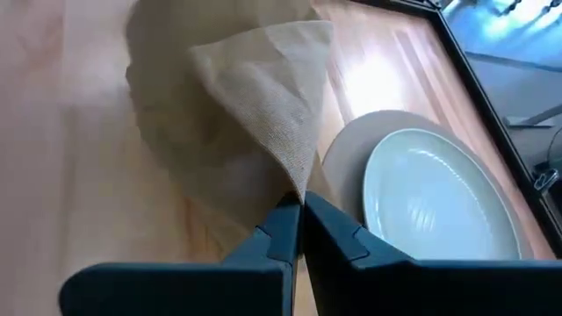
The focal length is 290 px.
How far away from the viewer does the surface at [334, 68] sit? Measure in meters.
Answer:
0.437 m
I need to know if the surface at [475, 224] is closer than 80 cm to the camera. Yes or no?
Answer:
yes
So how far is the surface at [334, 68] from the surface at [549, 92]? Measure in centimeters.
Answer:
347.2 cm
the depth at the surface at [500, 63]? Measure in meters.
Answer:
2.627 m
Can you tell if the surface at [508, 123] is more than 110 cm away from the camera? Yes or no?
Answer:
yes
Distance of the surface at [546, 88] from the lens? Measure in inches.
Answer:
109.4 in
